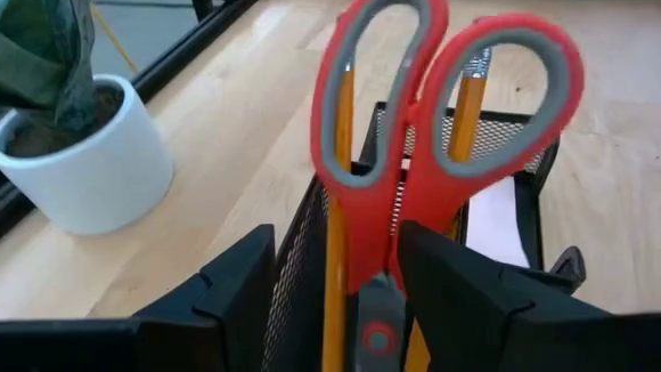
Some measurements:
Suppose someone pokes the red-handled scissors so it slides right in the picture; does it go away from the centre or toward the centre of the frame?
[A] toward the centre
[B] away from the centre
B
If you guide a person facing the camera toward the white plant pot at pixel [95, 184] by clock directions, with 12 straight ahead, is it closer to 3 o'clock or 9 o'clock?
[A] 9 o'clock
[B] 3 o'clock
B
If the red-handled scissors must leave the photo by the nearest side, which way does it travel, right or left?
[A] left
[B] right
B
